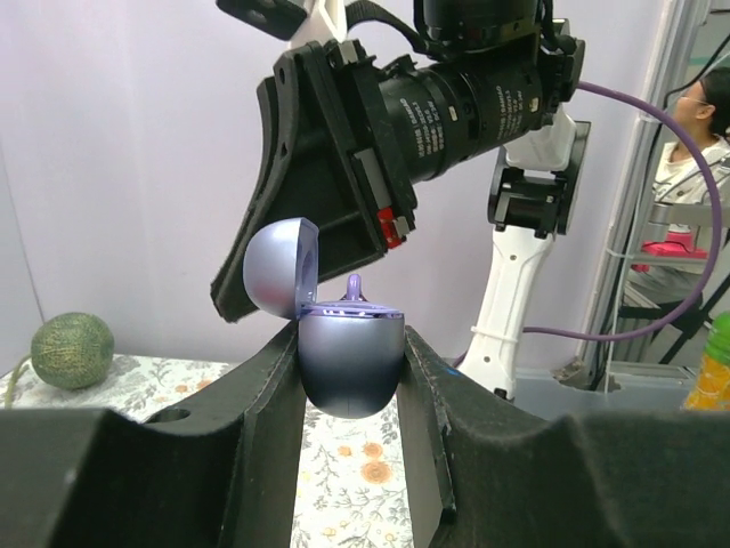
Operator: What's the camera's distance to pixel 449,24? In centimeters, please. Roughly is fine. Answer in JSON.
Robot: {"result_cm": 22}
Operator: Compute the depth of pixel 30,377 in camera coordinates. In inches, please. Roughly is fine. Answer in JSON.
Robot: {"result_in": 30}
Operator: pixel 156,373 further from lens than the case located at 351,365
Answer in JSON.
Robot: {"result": true}
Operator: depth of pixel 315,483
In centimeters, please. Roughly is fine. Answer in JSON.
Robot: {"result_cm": 57}
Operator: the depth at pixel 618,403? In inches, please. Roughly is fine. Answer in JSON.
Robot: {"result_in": 29}
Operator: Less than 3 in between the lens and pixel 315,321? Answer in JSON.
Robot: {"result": false}
